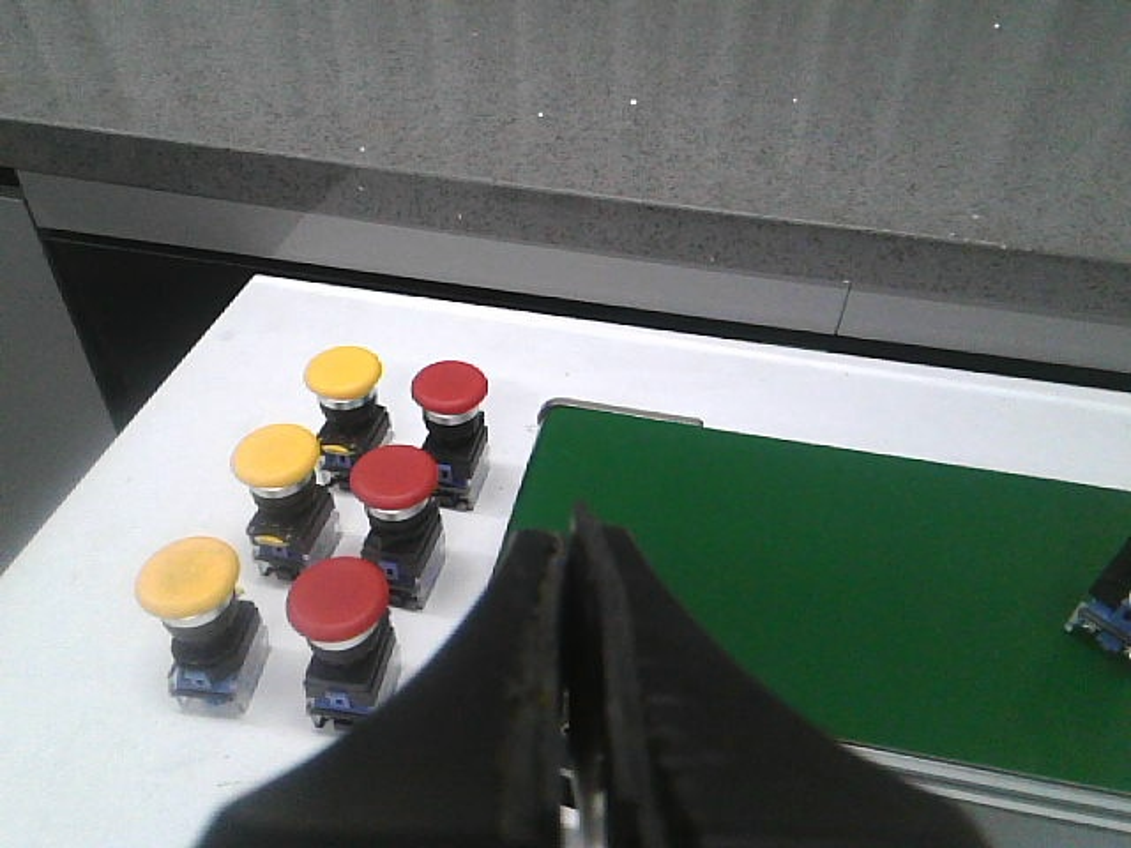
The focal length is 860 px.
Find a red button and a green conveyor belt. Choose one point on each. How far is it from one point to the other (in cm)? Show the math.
Red button: pixel (340, 596), depth ≈ 33.8 cm
Green conveyor belt: pixel (896, 592), depth ≈ 35.1 cm
Difference across the image ≈ 22.1 cm
Depth difference = 35.1 - 33.8 = 1.3 cm
Straight-line distance = sqrt(difference across the image^2 + depth difference^2) = sqrt(22.1^2 + 1.3^2) = 22.1 cm
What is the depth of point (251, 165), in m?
0.578
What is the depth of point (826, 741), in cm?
6.9
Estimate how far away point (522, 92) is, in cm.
65.7
